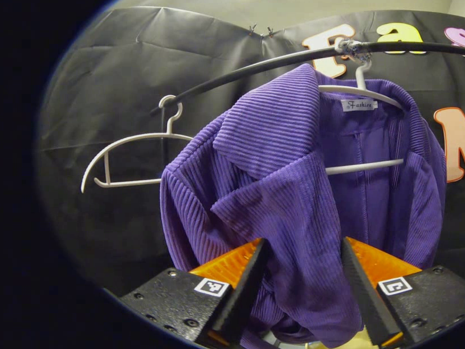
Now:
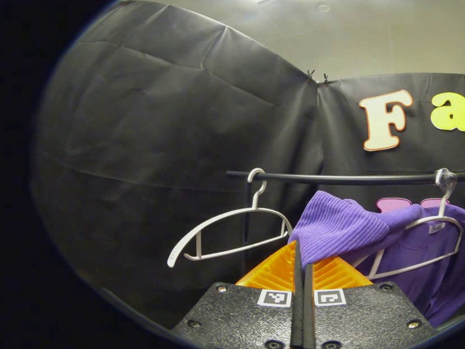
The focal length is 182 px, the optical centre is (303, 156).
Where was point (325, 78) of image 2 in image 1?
[269, 30]
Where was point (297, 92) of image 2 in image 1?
[237, 44]
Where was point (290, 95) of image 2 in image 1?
[229, 47]
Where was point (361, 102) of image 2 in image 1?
[304, 41]
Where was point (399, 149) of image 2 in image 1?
[347, 75]
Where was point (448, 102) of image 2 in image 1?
[394, 30]
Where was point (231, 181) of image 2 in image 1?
hidden
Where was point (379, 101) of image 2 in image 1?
[321, 37]
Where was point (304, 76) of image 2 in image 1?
[246, 31]
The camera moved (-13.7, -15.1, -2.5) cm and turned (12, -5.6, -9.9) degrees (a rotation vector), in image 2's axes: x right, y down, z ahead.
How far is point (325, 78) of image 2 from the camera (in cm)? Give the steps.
In image 1: (269, 30)
Lens distortion: too large to triangulate
Depth by eye ≈ 126.6 cm
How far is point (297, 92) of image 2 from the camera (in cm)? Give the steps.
In image 1: (237, 44)
Lens distortion: too large to triangulate
Depth by eye ≈ 96.8 cm
